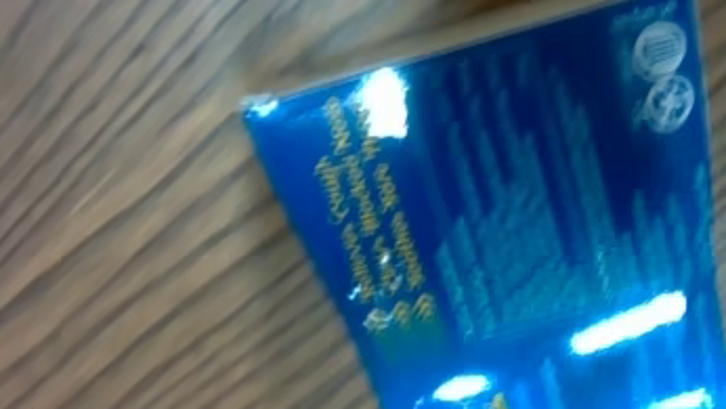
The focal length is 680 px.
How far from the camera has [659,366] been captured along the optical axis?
13.5cm

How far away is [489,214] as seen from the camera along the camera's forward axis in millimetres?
126

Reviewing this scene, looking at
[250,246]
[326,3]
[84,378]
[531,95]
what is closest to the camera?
[531,95]

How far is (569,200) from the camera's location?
0.12m

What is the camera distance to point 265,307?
0.577 ft

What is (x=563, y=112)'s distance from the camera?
4.66 inches

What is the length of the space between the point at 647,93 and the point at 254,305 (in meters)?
0.11

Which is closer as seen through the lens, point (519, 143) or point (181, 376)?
point (519, 143)

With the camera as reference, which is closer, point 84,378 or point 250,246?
point 250,246

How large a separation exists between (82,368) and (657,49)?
0.529 ft

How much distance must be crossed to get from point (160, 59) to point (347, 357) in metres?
0.09

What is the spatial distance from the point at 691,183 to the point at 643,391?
0.156ft

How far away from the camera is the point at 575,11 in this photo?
11.4 centimetres

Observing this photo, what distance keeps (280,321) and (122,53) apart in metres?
0.07

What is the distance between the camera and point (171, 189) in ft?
0.55

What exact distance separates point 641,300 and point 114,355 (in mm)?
134

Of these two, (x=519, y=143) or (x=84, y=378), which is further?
(x=84, y=378)

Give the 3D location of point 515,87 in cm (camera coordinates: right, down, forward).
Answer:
(2.7, -2.1, 11.9)

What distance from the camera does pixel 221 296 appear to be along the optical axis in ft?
0.58

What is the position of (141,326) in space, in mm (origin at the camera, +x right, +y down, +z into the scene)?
(-56, 31, 182)

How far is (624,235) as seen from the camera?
125 mm

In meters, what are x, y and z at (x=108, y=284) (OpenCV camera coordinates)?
(-0.062, 0.020, 0.178)

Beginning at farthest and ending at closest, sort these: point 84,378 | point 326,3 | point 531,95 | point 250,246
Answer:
point 84,378 → point 250,246 → point 326,3 → point 531,95
